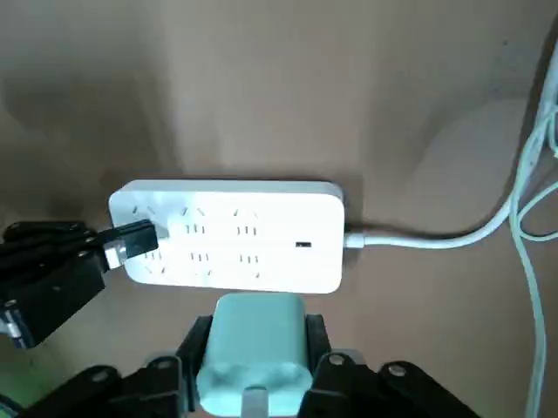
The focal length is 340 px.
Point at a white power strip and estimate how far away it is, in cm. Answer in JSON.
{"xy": [231, 234], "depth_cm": 26.1}
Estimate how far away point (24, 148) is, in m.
0.28
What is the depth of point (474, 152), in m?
0.24
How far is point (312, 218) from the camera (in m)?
0.25
